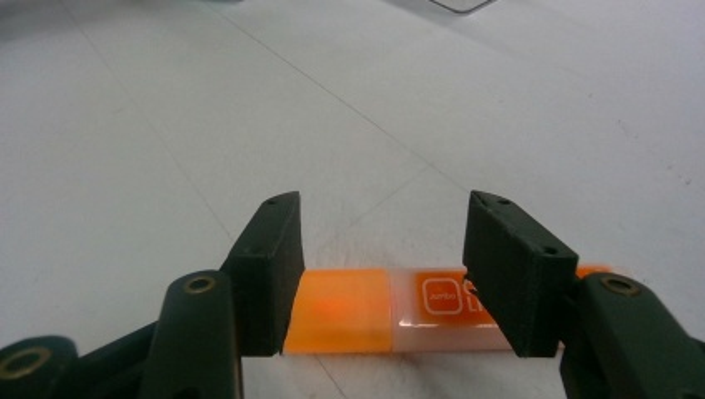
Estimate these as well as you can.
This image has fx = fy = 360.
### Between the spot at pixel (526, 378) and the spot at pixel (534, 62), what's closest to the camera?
the spot at pixel (526, 378)

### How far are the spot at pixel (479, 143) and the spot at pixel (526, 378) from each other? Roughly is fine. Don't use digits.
eleven centimetres

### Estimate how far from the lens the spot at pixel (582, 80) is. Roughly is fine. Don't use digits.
twenty centimetres

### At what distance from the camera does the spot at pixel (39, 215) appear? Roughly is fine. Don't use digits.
eighteen centimetres

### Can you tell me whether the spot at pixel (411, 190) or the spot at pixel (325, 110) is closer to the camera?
the spot at pixel (411, 190)

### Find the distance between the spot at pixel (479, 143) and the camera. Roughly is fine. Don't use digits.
eighteen centimetres

